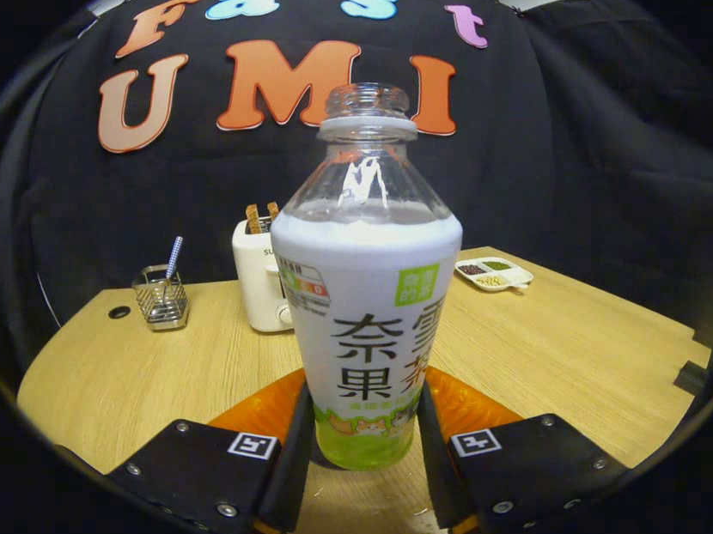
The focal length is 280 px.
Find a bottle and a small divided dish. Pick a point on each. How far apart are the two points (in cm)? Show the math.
Bottle: at (365, 306), depth ≈ 7.2 cm
Small divided dish: at (494, 273), depth ≈ 55.2 cm
Offset across the image ≈ 28.0 cm
Depth offset = 55.2 - 7.2 = 48.0 cm
Total distance = sqrt(offset across the image^2 + depth offset^2) = sqrt(28.0^2 + 48.0^2) = 55.6 cm
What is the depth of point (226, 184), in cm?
56.9
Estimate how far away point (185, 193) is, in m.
0.543
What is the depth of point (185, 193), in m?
0.544
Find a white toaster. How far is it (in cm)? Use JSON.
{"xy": [258, 285], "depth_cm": 34.6}
